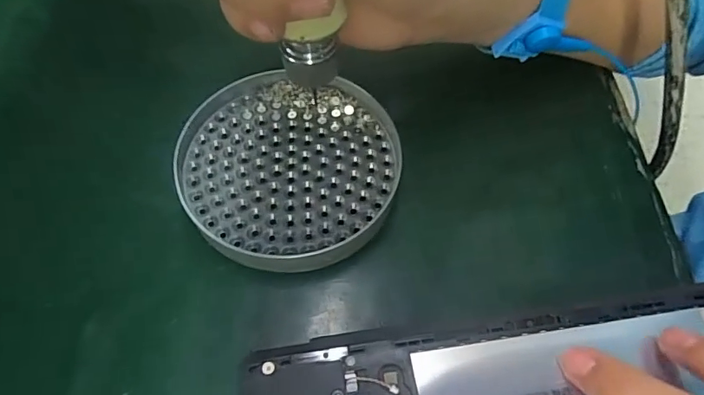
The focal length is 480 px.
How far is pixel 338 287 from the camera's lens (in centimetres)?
23.8

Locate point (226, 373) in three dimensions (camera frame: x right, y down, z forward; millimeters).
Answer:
(-56, 78, 215)

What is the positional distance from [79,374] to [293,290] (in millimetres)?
100

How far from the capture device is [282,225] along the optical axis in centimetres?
24.2

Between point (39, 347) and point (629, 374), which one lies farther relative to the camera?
point (39, 347)

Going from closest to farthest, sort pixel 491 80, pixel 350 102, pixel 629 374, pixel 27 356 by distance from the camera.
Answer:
1. pixel 629 374
2. pixel 27 356
3. pixel 350 102
4. pixel 491 80

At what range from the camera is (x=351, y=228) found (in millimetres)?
242

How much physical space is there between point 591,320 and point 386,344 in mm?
89

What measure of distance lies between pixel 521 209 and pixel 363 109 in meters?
0.103

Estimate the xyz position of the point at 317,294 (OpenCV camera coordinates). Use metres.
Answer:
(-0.017, 0.047, 0.237)

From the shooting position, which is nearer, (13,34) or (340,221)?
(340,221)

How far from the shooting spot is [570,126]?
295 millimetres

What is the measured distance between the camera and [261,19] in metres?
0.188

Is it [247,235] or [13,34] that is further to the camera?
[13,34]

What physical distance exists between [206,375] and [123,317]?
0.050 meters

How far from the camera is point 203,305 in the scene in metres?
0.233

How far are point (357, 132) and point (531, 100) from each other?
0.380ft

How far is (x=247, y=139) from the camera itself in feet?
0.872

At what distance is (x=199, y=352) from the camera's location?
221mm

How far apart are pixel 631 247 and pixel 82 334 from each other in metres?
0.270

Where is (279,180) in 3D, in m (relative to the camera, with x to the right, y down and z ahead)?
(-0.038, -0.009, 0.254)

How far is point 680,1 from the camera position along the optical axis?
0.205m

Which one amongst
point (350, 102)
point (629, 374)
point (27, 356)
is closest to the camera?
point (629, 374)
